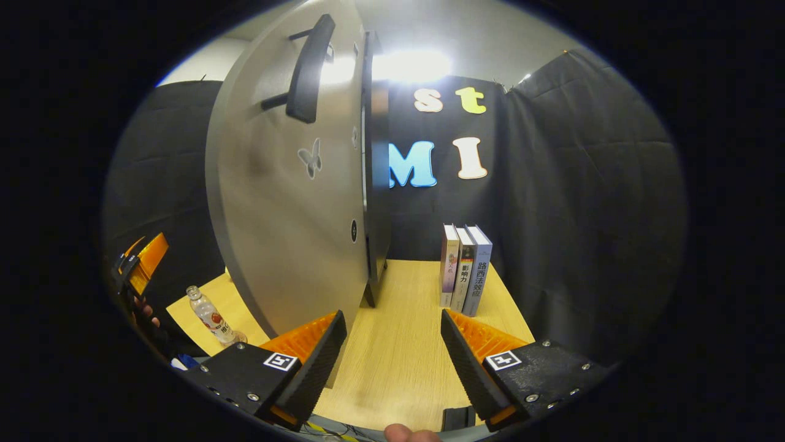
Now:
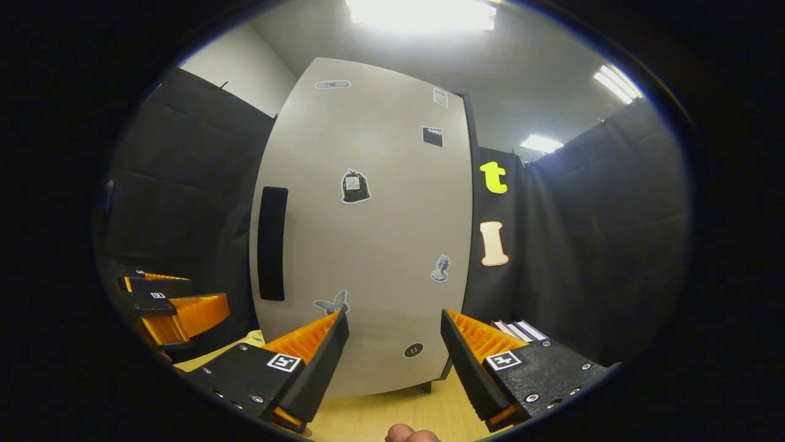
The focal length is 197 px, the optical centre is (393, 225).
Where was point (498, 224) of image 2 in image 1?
[475, 140]
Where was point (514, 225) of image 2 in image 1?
[495, 142]
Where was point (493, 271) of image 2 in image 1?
[471, 184]
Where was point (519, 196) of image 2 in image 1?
[500, 116]
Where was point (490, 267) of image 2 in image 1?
[468, 180]
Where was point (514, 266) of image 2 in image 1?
[495, 180]
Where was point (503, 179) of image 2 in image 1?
[481, 101]
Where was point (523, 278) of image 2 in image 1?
[505, 191]
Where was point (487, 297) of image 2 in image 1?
[465, 209]
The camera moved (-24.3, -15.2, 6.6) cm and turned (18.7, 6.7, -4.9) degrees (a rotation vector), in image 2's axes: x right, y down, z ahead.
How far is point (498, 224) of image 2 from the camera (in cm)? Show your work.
Same point in image 1: (475, 140)
Lens distortion: too large to triangulate
Depth ≈ 100.1 cm
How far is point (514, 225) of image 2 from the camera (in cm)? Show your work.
Same point in image 1: (495, 142)
Lens distortion: too large to triangulate
Depth ≈ 101.3 cm
